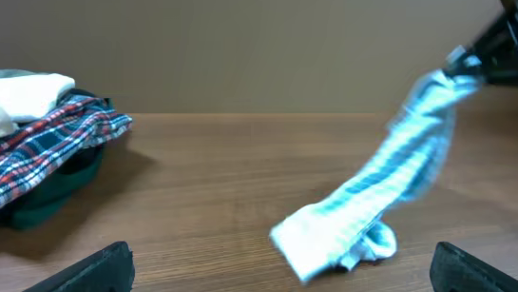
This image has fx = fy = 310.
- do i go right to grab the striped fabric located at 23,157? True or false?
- False
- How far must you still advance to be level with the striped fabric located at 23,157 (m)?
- 0.19 m
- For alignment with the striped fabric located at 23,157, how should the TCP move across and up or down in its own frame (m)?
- Left by 0.25 m, down by 0.06 m
